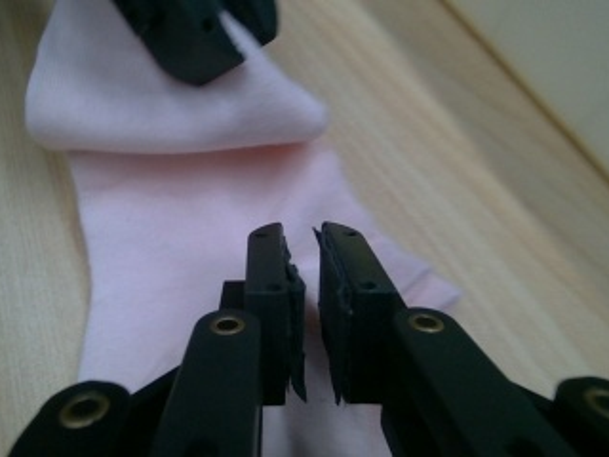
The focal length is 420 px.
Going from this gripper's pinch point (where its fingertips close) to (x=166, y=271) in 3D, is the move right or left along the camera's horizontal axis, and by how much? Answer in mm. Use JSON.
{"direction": "left", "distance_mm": 37}

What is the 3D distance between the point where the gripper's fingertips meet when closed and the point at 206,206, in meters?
0.034

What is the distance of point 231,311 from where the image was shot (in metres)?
0.061

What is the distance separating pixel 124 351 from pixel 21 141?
0.282ft

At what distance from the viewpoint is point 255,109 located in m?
0.115

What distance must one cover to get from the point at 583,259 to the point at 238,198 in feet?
0.389

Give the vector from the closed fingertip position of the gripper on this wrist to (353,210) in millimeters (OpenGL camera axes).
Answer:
(17, 12, -23)

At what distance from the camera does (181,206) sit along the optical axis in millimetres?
125

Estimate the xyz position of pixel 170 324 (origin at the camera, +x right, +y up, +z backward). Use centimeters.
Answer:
(-3.5, -2.5, -10.5)

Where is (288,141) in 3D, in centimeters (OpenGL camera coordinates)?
(-0.5, 2.5, -12.2)

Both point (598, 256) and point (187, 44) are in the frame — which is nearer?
point (187, 44)

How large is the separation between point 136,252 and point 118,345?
27 millimetres

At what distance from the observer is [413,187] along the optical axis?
15.3 centimetres

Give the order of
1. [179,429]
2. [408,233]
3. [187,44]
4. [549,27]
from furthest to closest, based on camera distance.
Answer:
[549,27]
[408,233]
[187,44]
[179,429]

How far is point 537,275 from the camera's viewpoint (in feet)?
0.468

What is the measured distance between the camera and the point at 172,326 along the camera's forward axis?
10.5 cm

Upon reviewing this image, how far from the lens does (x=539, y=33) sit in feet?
0.561

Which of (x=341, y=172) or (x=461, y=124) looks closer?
(x=341, y=172)

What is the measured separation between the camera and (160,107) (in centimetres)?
11.3

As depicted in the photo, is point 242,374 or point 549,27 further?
point 549,27

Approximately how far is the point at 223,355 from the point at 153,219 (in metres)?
0.082

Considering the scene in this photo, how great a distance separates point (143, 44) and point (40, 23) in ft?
0.315

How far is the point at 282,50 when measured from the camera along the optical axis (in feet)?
0.589

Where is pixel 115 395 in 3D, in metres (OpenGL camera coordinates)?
(-0.024, -0.021, -0.051)

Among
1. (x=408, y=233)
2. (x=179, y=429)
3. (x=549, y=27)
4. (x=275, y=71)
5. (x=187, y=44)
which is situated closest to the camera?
(x=179, y=429)

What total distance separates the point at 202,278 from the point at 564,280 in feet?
0.385

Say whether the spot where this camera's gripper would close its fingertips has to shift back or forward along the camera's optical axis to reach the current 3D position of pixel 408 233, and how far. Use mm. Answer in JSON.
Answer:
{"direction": "forward", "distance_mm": 30}
